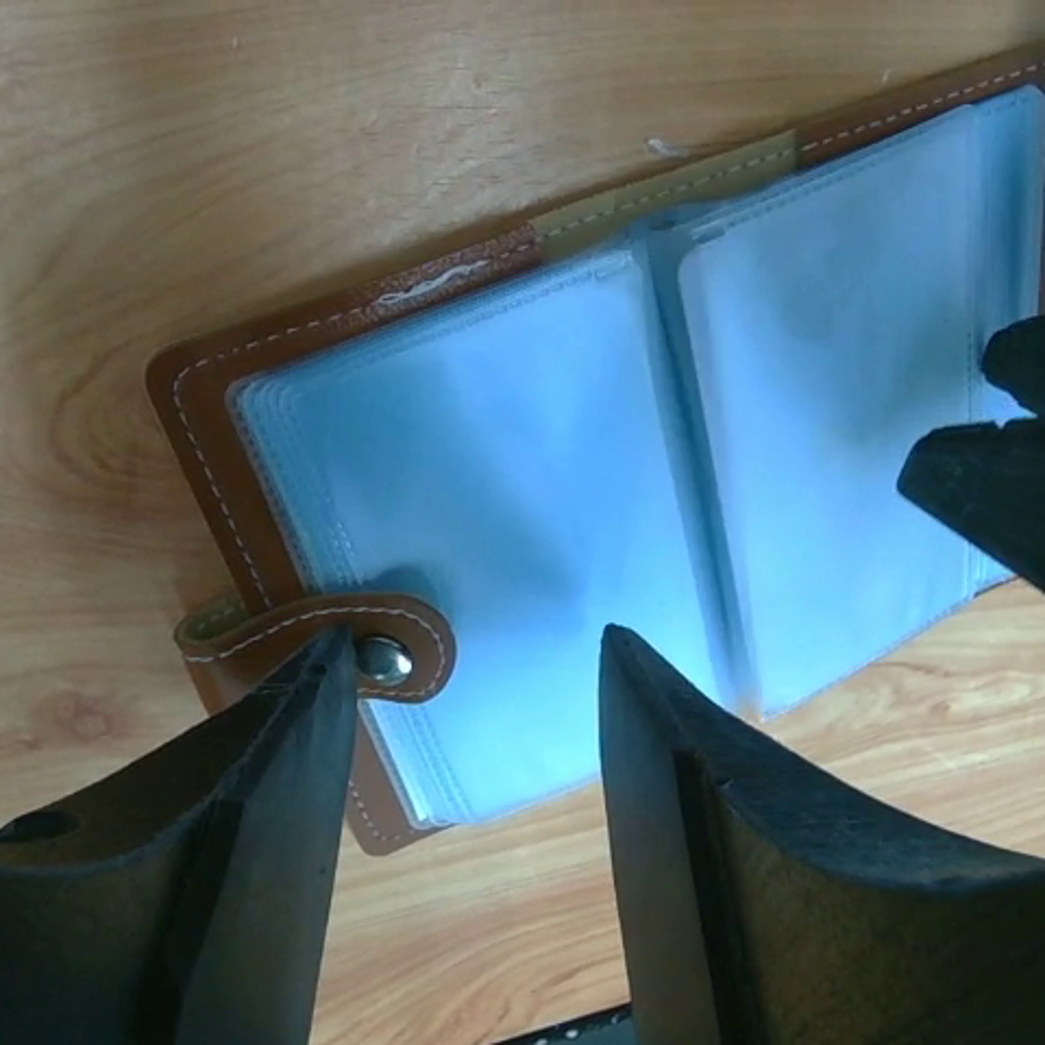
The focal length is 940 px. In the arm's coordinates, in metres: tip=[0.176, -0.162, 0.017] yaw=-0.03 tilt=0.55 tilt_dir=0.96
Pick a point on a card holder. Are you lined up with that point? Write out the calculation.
Card holder: pixel (406, 488)
Where the gripper would land: (464, 625)
Gap right in the picture ≈ -0.010 m
Gap up in the picture ≈ 0.025 m
Picture right, in the arm's axes = (cos(yaw), sin(yaw)) = (cos(-0.03), sin(-0.03)) = (1.000, -0.030)
Picture up, in the arm's axes = (-sin(yaw), cos(yaw)) = (0.030, 1.000)
Move = gap right × picture right + gap up × picture up = -0.010 × (1.000, -0.030) + 0.025 × (0.030, 1.000) = (-0.009, 0.025) m
Goal = tip + move = (0.176, -0.162) + (-0.009, 0.025) = (0.167, -0.137) m
Length of the move = √((-0.009)² + 0.025²) = 0.027 m
Lined up (within 0.02 m)? 0.027 ≥ 0.02, so no
